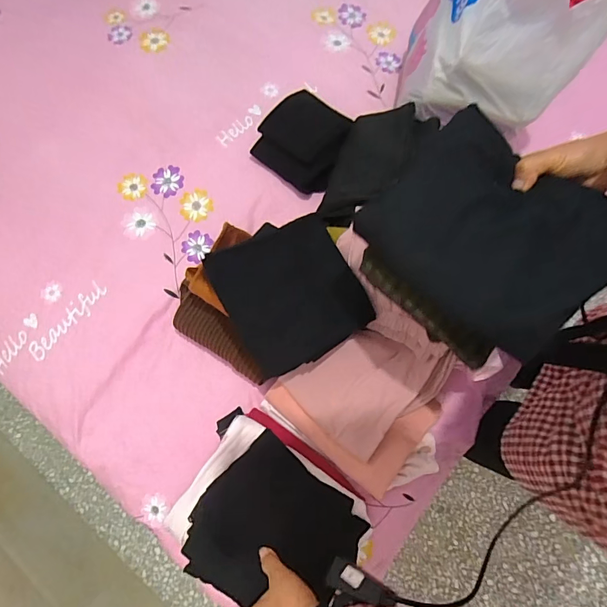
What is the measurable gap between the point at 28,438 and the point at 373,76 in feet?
4.403

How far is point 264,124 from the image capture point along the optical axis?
2.450 ft

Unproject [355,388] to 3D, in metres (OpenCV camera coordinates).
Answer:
(0.079, 0.132, 0.619)

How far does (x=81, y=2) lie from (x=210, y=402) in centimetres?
99.0

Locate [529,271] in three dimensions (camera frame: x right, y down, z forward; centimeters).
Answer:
(20.6, -3.0, 36.6)

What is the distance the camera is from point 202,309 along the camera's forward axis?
0.671m

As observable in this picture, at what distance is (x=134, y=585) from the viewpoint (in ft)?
3.303

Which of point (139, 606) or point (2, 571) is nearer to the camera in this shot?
point (2, 571)

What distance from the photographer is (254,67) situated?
2.755 feet

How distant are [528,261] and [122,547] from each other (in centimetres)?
121.0

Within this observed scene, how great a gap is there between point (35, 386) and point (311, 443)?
0.488 metres

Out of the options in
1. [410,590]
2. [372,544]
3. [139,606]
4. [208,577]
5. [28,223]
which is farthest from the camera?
[410,590]

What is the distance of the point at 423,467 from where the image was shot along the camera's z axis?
0.642 metres

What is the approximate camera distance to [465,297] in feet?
1.290

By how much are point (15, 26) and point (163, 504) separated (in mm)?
1099

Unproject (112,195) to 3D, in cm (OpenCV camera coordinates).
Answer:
(-38.4, -21.7, 75.7)

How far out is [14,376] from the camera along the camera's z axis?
0.668 m

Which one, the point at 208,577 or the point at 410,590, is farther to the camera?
the point at 410,590

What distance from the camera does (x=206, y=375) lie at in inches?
27.46

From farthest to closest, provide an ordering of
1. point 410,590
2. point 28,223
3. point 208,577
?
point 410,590, point 28,223, point 208,577

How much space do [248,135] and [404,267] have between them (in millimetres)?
538

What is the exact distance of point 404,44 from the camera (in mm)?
972

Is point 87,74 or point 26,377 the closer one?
point 26,377
